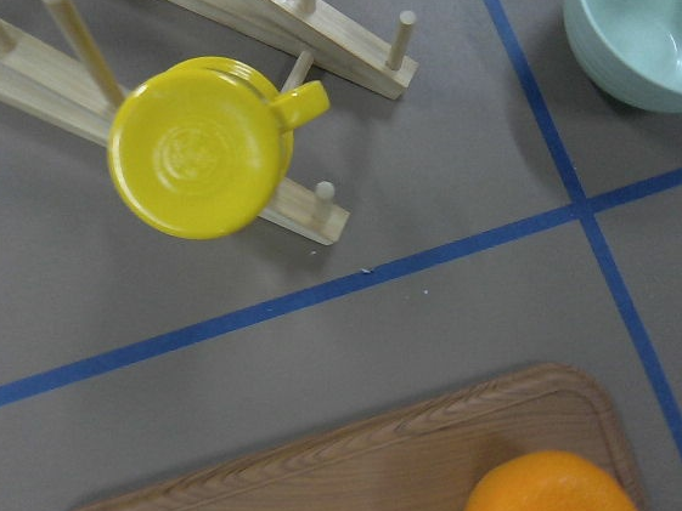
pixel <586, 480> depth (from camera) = 259 millimetres
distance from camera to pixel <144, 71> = 361 millimetres
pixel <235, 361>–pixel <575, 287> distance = 200 millimetres
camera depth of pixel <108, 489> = 313 millimetres
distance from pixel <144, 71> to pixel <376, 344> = 211 millimetres
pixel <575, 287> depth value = 341 millimetres
